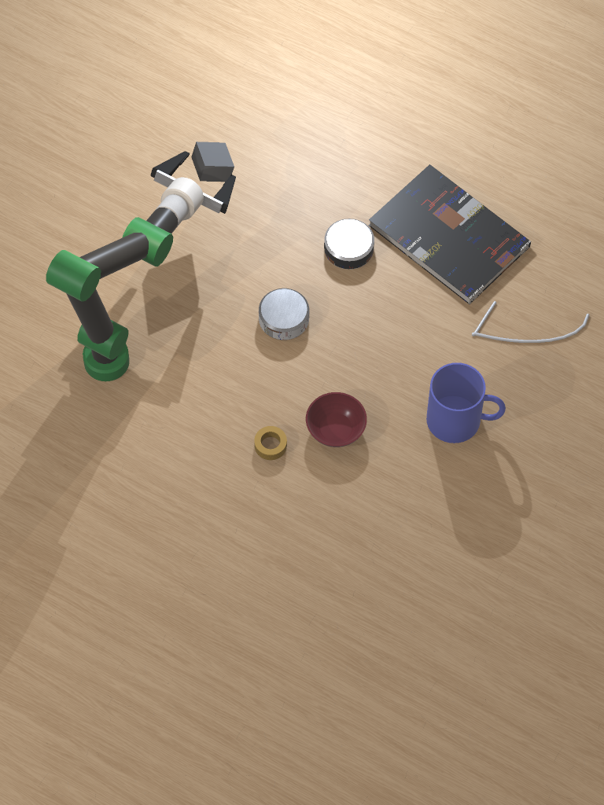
Along the viewing direction, how far away is the bowl at pixel (x=336, y=419), in cm?
Answer:
368 centimeters
Could you check if pixel (x=434, y=273) is closer to the camera than 200 centimeters? Answer yes or no.
Answer:
no
Find the distance between the can at pixel (x=349, y=244) and the camera. Give it in cm.
Answer:
380 centimeters
